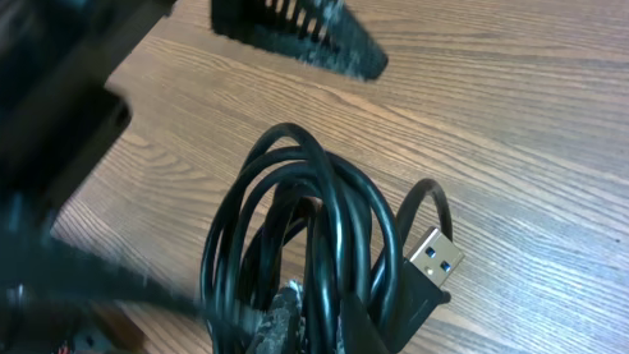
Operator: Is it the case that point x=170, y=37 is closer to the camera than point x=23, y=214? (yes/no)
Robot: No.
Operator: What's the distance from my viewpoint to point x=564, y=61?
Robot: 39.2 cm.
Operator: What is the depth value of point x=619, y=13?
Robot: 38.8 cm.
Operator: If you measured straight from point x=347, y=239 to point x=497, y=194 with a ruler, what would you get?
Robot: 30.9 cm.
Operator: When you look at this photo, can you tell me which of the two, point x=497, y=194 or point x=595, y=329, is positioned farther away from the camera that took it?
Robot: Point x=497, y=194.
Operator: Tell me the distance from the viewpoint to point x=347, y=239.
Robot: 10.4 cm.
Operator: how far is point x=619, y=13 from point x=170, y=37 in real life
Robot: 62.6 cm.
